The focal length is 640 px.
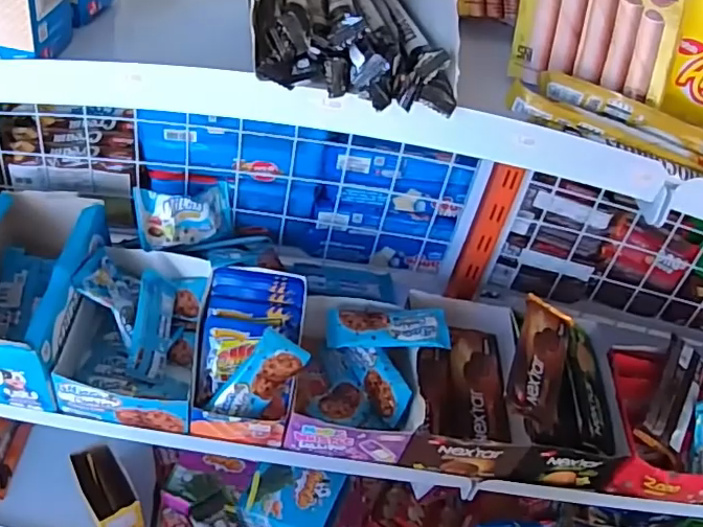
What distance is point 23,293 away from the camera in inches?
26.36

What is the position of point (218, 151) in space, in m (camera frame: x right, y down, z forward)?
(-0.153, -0.134, 0.742)

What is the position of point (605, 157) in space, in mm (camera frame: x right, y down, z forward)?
(165, -70, 387)

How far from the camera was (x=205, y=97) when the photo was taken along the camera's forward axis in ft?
1.171

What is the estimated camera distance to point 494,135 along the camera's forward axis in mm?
374

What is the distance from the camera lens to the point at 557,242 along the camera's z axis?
2.706 feet

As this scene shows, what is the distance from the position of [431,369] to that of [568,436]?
0.586 feet

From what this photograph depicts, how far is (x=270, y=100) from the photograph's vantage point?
0.365 m

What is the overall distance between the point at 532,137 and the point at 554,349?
37.3 centimetres

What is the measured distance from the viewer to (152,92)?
35.2 centimetres

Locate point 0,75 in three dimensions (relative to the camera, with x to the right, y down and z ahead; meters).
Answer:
(-0.205, -0.122, 0.337)

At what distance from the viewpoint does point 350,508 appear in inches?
35.42

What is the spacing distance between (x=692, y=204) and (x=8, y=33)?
44.7 cm

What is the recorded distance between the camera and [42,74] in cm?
34.3

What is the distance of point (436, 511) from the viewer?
3.154 ft
